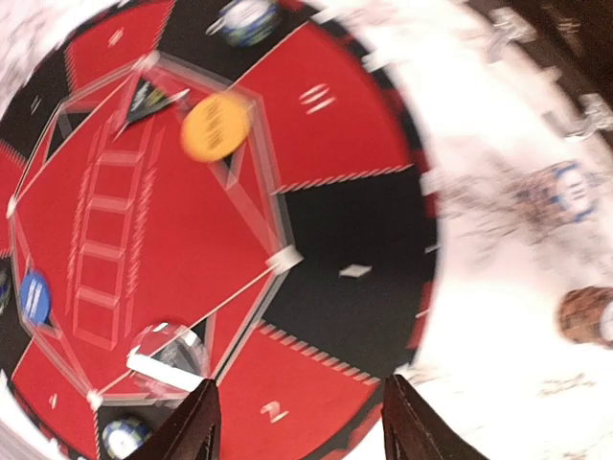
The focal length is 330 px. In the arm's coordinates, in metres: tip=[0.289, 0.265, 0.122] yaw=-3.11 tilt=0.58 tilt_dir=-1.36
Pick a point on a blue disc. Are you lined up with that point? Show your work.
Blue disc: at (34, 294)
Where the gripper would land: (321, 328)
Error right in the picture ≈ -0.257 m
Error up in the picture ≈ 0.010 m
Picture right, in the arm's axes = (cos(yaw), sin(yaw)) = (cos(-3.11), sin(-3.11)) = (-1.000, -0.032)
Picture up, in the arm's axes = (-sin(yaw), cos(yaw)) = (0.032, -1.000)
Move = error right × picture right + error up × picture up = -0.257 × (-1.000, -0.032) + 0.010 × (0.032, -1.000) = (0.257, -0.002) m
New position = tip + move = (0.289, 0.265) + (0.257, -0.002) = (0.546, 0.263) m
Length of the move = √(0.257² + (-0.002)²) = 0.257 m
Lined up (within 0.02 m)? 0.257 ≥ 0.02, so no
